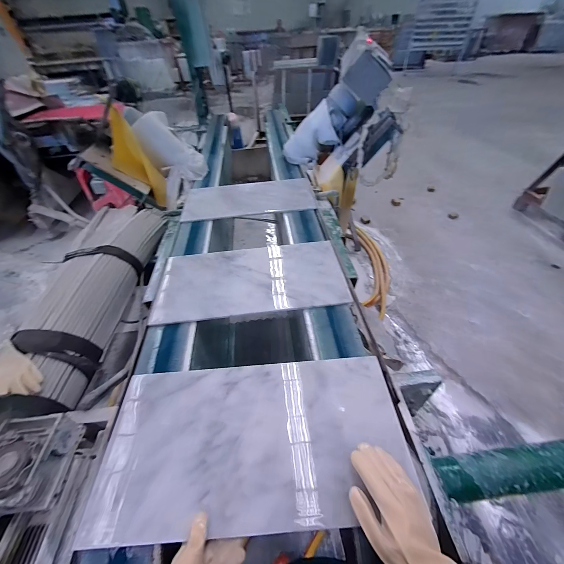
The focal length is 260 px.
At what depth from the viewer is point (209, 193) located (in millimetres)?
1274

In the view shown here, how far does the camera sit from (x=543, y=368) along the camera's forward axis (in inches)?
55.49

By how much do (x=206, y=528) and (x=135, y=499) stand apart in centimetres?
15.3

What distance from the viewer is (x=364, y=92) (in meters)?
1.113

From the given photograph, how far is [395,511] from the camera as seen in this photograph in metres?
0.387

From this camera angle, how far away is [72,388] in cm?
78.6

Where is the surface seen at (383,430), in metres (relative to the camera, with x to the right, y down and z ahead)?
(0.204, 0.299, 0.530)

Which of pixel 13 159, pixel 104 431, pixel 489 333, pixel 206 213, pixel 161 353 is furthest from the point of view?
pixel 13 159

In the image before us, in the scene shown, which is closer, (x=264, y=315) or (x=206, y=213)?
(x=206, y=213)

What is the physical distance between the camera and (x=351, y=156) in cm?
127.2

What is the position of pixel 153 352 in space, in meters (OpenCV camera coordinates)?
(-0.347, 0.190, 0.711)

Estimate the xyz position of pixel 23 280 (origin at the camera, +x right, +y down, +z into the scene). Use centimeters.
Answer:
(-172.2, -1.2, 175.4)

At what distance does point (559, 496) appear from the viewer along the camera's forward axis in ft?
3.448

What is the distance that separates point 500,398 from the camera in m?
1.312

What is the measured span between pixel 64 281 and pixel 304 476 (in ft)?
3.282

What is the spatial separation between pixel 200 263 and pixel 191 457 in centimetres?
59.9

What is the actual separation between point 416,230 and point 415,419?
5.612ft

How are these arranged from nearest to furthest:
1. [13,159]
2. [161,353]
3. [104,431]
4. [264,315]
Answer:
1. [104,431]
2. [161,353]
3. [264,315]
4. [13,159]

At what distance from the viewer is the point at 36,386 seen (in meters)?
0.711

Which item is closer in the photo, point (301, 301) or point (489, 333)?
point (301, 301)

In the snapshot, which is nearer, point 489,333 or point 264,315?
point 264,315

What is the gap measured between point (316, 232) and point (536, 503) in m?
1.365

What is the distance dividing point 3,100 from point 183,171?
1449mm
